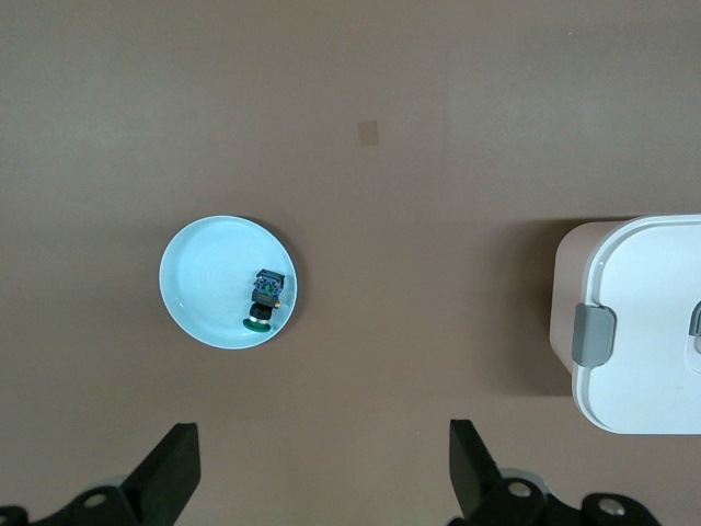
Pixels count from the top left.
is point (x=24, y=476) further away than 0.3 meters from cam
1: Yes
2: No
1
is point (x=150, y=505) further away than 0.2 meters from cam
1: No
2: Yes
1
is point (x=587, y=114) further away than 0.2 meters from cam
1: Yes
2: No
1
